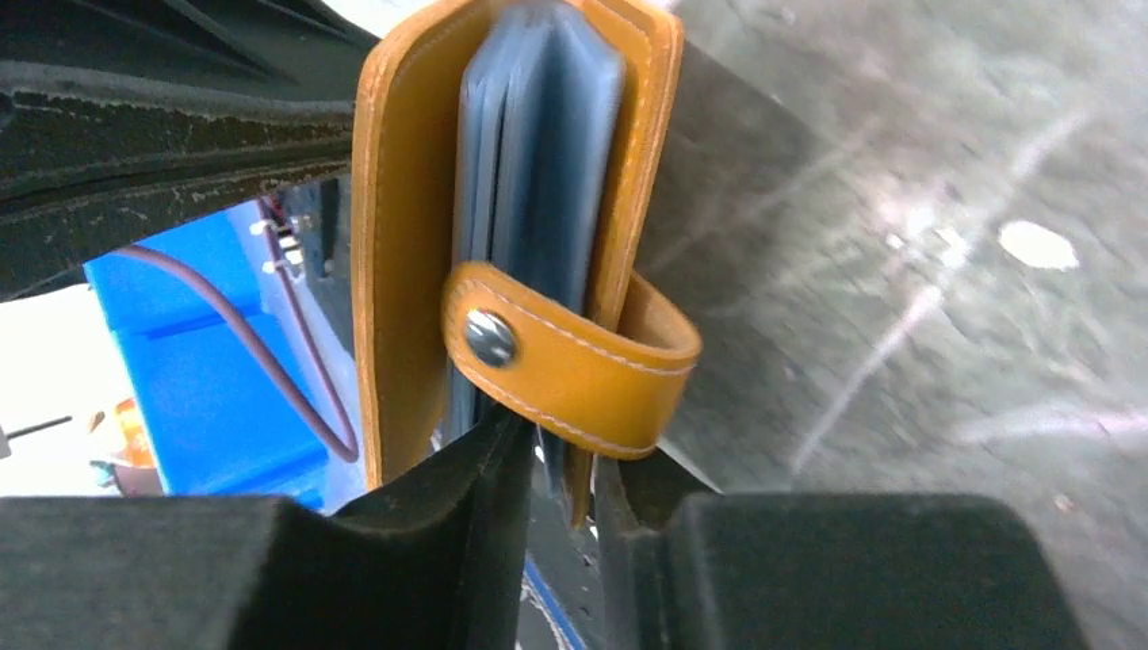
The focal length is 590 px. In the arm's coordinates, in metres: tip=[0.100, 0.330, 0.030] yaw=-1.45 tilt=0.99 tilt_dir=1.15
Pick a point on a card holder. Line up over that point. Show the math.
Card holder: at (592, 379)
Going straight down, the gripper lands at: (611, 376)
Gap right in the image ≈ 0.047 m, ignoring height (the point only appears left of the landing spot because of the viewpoint)
Gap up in the image ≈ 0.037 m
Image right, in the arm's axes = (cos(yaw), sin(yaw)) = (cos(-1.45), sin(-1.45)) = (0.121, -0.993)
Image up, in the arm's axes = (-sin(yaw), cos(yaw)) = (0.993, 0.121)
Move = gap right × image right + gap up × image up = 0.047 × (0.121, -0.993) + 0.037 × (0.993, 0.121) = (0.042, -0.042) m
Target = tip + move = (0.100, 0.330) + (0.042, -0.042) = (0.142, 0.288) m
Distance to move = √(0.042² + (-0.042)²) = 0.059 m
Lined up to begin with (within 0.02 m)? 0.059 ≥ 0.02, so no
